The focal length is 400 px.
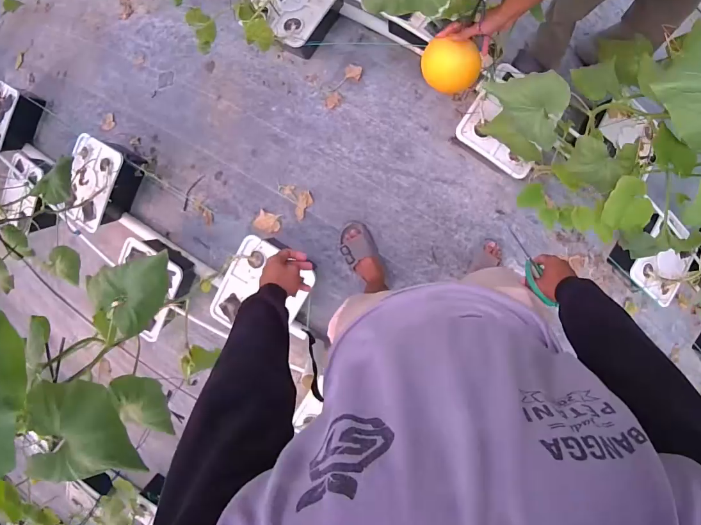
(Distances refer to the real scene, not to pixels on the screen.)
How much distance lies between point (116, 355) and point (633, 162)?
1.974m

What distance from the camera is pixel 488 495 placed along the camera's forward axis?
0.173 m

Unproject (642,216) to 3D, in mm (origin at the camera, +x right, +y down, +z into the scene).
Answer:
(506, -94, 549)

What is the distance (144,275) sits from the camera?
0.659 m

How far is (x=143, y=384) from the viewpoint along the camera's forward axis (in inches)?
24.63

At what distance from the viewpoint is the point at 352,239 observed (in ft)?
4.415

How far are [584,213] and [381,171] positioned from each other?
2.307ft

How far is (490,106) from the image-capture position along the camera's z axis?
1014 mm

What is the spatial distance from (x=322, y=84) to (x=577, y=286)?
1.140 meters

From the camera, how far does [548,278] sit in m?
0.624

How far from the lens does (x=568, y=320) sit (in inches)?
20.60

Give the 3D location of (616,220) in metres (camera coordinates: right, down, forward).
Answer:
(0.453, -0.082, 0.564)

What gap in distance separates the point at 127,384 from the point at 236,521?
0.516 metres

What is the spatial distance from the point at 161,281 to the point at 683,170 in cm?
95.2

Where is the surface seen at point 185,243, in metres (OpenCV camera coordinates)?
(-0.639, -0.082, 1.430)

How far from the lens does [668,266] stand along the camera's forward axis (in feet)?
3.704

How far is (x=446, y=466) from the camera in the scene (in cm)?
20.0

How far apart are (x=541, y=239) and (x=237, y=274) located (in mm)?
1096
